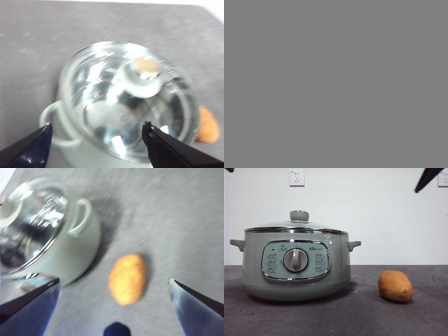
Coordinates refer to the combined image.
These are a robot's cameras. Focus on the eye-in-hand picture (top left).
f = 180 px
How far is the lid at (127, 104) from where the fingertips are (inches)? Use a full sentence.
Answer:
The gap from the gripper tips to the lid at (127, 104) is around 12.8 inches.
